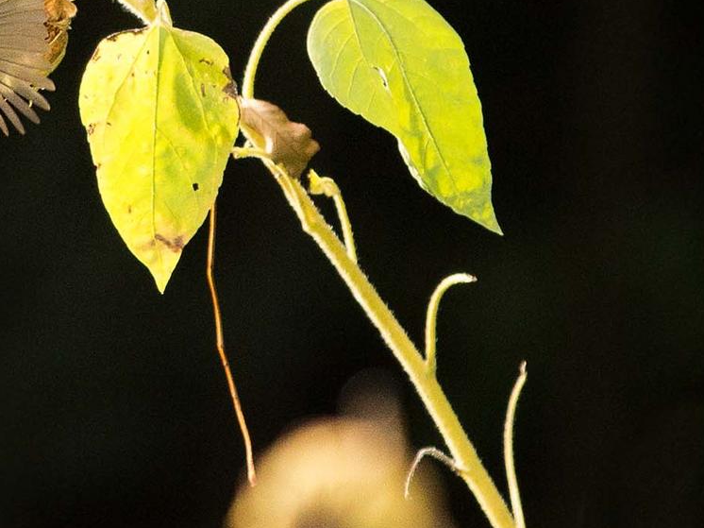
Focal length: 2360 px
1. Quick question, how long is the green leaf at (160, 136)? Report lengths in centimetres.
around 13.5 cm
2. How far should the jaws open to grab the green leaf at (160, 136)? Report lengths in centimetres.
7.4 cm, roughly.
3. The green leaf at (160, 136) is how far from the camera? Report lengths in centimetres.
Depth: 118.2 cm.
